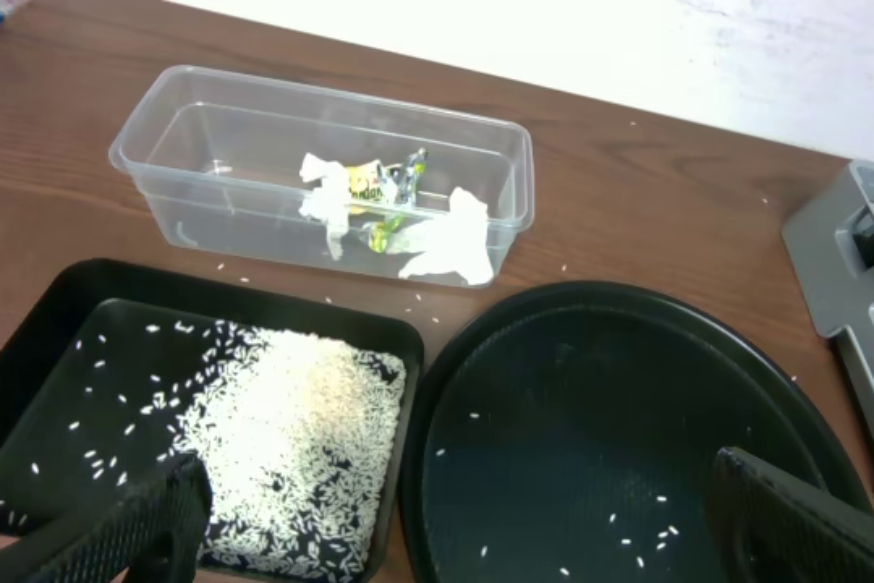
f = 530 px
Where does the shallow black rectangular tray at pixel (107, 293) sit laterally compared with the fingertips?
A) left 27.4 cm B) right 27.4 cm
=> A) left 27.4 cm
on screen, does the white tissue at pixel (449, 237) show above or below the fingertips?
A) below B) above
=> B) above
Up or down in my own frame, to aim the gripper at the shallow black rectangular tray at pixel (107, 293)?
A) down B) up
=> A) down
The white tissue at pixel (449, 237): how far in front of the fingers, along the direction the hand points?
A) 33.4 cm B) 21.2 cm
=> A) 33.4 cm
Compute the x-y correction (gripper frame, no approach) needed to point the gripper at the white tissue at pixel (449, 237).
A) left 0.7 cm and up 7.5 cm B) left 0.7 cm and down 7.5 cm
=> B) left 0.7 cm and down 7.5 cm
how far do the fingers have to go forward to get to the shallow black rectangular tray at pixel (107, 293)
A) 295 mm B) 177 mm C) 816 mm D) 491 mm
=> A) 295 mm
